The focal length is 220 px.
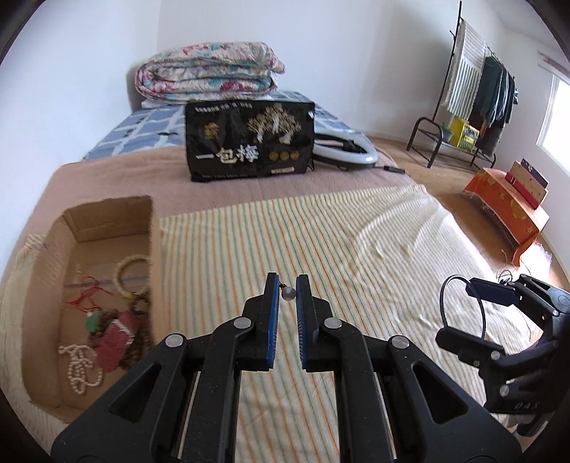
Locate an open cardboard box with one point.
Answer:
[89, 221]

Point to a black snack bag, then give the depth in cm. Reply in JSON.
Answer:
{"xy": [249, 142], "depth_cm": 36.7}

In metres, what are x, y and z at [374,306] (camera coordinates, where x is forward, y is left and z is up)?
(0.236, -0.107, -0.099)

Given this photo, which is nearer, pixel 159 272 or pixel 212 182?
pixel 159 272

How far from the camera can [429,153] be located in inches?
69.36

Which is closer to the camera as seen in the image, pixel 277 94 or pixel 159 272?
pixel 159 272

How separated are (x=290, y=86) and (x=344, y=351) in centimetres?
169.9

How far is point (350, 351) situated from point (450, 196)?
1.667 metres

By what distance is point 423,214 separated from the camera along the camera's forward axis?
0.389 meters

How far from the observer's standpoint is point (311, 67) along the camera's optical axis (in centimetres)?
130.7

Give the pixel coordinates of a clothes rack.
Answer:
[470,93]

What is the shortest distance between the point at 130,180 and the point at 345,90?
1703mm

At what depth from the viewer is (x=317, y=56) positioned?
4.108 feet

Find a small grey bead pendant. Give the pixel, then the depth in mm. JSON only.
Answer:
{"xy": [287, 293], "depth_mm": 116}

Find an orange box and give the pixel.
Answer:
(506,210)

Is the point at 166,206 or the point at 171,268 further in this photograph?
the point at 166,206

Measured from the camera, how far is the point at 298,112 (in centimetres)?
36.1

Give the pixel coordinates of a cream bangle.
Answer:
(133, 271)

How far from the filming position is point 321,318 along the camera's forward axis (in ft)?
0.273

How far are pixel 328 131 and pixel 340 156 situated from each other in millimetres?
232

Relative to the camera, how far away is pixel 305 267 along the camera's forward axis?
26.8cm

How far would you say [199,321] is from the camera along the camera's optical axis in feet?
0.647

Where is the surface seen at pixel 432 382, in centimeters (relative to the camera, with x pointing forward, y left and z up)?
(4.5, -4.7, -5.1)
